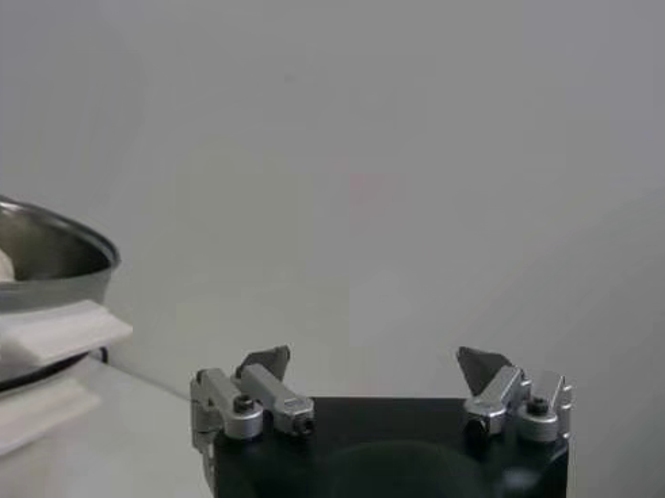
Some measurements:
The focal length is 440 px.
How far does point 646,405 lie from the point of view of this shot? 20.5 inches
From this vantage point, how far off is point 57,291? 11.7 inches
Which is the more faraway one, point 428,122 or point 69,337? point 428,122
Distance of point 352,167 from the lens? 22.7 inches
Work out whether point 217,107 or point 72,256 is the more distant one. point 217,107
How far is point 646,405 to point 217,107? 26.4 inches
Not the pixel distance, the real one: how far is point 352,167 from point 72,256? 13.0 inches
